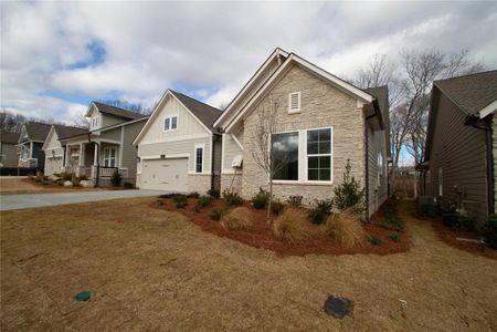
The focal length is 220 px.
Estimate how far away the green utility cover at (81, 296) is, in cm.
328.7
